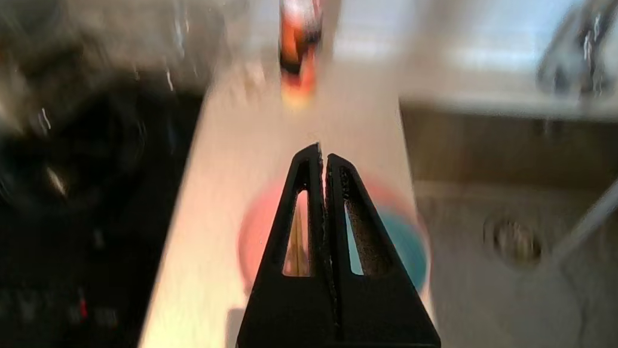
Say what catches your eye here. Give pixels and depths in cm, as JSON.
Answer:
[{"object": "plate", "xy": [257, 238], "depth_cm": 42.2}]

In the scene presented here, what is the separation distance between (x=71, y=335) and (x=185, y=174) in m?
0.22

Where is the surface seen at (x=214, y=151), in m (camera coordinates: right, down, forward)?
(-0.128, -0.030, 0.520)

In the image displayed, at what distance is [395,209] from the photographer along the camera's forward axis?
0.46 meters

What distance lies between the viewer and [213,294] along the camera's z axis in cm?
40.3

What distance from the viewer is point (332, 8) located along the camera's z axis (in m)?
0.60

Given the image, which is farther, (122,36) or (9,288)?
(122,36)

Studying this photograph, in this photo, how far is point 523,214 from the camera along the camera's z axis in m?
0.72

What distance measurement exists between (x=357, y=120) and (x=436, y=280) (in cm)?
29.2

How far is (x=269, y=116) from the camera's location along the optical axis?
1.859 ft

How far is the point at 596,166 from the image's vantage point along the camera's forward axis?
0.68 meters

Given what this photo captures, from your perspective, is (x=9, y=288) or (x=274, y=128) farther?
(x=274, y=128)

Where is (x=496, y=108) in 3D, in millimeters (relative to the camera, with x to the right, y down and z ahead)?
(282, -98, 601)

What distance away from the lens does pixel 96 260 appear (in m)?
0.41

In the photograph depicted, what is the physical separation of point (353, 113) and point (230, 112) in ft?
0.60

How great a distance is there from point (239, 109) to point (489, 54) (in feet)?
1.35

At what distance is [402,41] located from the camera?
634mm

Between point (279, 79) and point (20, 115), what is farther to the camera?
point (279, 79)
